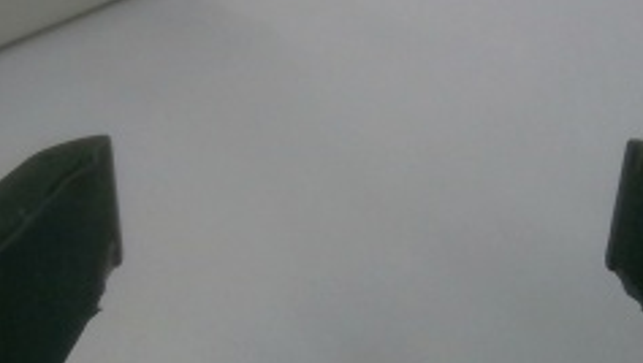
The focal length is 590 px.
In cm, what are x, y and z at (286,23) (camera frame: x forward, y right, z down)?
(34.7, -2.1, -9.5)

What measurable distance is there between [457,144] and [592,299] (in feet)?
0.284

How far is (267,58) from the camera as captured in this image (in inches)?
12.69

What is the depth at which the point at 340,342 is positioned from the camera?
0.667 feet

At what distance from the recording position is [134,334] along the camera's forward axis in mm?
210

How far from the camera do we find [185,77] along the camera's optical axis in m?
0.316

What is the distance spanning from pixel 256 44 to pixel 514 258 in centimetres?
18.9

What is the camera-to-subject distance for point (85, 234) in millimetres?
81

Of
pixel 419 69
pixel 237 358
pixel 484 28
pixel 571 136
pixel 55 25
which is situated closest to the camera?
pixel 237 358

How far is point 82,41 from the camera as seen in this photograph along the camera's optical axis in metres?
0.348

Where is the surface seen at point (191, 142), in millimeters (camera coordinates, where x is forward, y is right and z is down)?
(279, -62, -19)

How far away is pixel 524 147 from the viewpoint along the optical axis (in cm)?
26.0

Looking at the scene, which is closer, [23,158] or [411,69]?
[23,158]

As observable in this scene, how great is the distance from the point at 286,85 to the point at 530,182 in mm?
130

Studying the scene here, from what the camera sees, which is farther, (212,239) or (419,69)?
(419,69)

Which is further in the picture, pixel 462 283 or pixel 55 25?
pixel 55 25

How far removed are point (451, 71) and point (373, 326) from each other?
0.151 metres

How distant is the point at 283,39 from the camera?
334 mm

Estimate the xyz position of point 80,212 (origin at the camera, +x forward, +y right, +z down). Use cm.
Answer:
(8.0, -3.3, 0.4)

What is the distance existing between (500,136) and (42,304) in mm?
228

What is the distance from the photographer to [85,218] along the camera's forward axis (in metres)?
0.081

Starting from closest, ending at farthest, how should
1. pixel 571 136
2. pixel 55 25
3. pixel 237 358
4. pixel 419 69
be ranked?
pixel 237 358, pixel 571 136, pixel 419 69, pixel 55 25

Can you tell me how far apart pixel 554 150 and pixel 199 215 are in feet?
0.508
